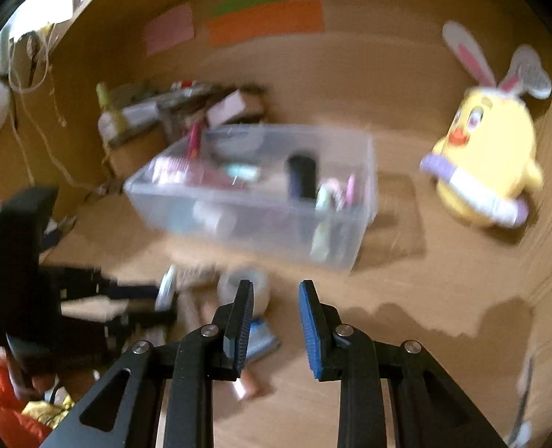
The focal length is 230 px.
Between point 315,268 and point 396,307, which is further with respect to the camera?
point 315,268

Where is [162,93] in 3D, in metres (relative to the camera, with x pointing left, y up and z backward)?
(0.260, 0.305, -0.412)

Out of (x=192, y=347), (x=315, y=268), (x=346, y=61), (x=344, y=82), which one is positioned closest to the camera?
(x=192, y=347)

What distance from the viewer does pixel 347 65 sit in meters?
0.271

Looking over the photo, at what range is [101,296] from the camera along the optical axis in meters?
0.150

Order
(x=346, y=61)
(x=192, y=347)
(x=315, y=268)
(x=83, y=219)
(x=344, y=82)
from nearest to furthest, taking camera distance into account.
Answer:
(x=192, y=347)
(x=315, y=268)
(x=346, y=61)
(x=344, y=82)
(x=83, y=219)

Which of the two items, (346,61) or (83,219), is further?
(83,219)

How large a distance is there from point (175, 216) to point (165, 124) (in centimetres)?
18.2

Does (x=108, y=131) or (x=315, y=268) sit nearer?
(x=315, y=268)

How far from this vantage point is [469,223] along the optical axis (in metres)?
0.220

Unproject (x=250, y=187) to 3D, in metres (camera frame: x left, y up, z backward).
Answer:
(0.036, 0.052, -0.317)

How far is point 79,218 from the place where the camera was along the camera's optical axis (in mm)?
332

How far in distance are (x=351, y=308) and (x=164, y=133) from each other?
354 millimetres

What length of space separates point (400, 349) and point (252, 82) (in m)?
0.417

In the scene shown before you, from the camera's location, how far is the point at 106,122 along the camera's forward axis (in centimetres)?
28.7

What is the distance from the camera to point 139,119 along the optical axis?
305 millimetres

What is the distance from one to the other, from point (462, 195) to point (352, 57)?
248 millimetres

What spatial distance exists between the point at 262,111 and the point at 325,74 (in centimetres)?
12.9

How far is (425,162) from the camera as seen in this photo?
0.237 metres

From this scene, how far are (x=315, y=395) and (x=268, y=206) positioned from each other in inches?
5.66

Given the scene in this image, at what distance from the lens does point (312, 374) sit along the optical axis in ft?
0.445

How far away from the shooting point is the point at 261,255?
8.84 inches

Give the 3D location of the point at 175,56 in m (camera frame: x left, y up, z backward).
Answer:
(0.207, 0.351, -0.340)
